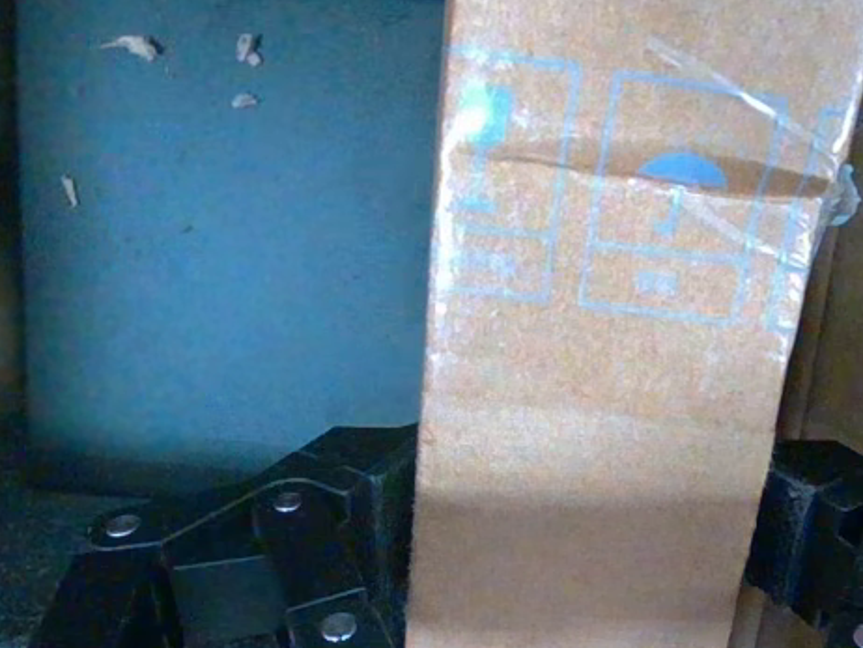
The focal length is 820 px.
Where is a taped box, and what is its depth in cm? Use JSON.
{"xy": [665, 34], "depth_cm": 10.4}
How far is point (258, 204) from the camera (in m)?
0.27
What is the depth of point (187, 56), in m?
0.25
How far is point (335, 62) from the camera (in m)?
0.25
